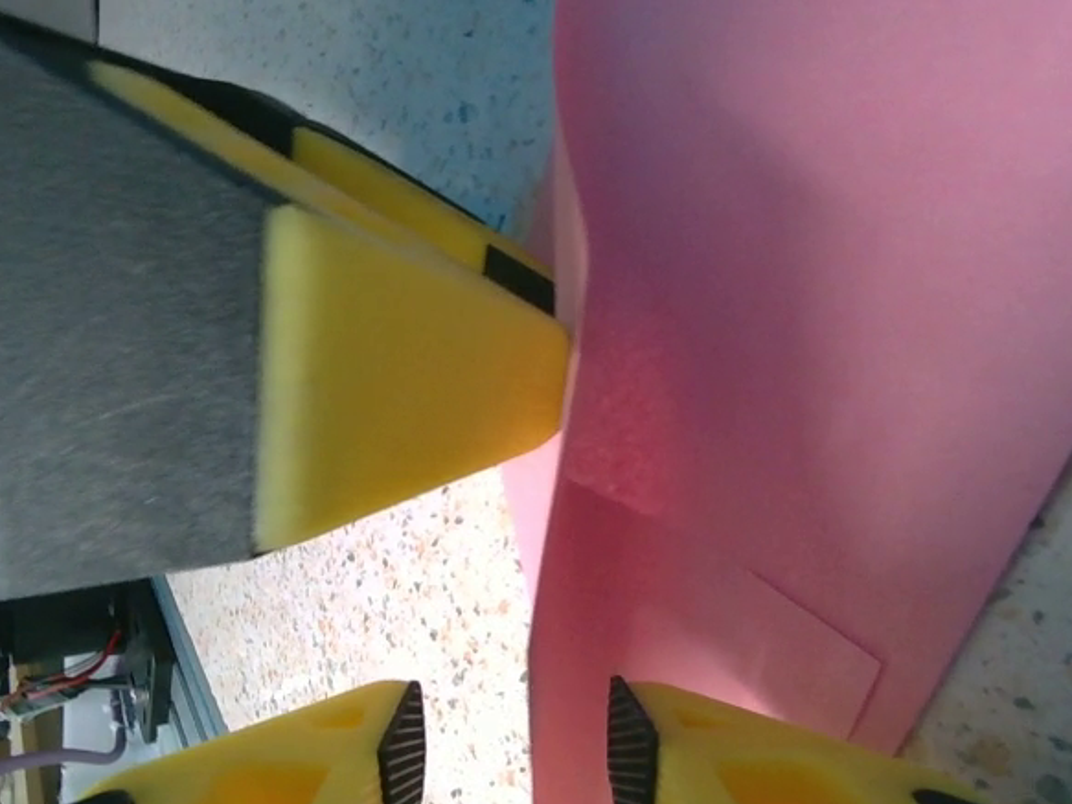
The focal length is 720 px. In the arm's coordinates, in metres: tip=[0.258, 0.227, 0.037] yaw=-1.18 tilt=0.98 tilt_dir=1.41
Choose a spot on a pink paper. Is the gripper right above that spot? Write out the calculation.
Pink paper: at (824, 201)
Spot straight below the gripper: (676, 668)
Gap right in the image ~ 0.026 m
Gap up in the image ~ 0.066 m
Image right, in the arm's axes = (cos(yaw), sin(yaw)) = (cos(-1.18), sin(-1.18)) = (0.381, -0.925)
Image up, in the arm's axes = (-sin(yaw), cos(yaw)) = (0.925, 0.381)
Move = gap right * image right + gap up * image up = 0.026 * (0.381, -0.925) + 0.066 * (0.925, 0.381) = (0.071, 0.001) m
New position = tip + move = (0.258, 0.227) + (0.071, 0.001) = (0.329, 0.228) m
Distance to move = sqrt(0.071**2 + 0.001**2) = 0.071 m
Lined up (within 0.02 m)? 0.071 >= 0.02, so no
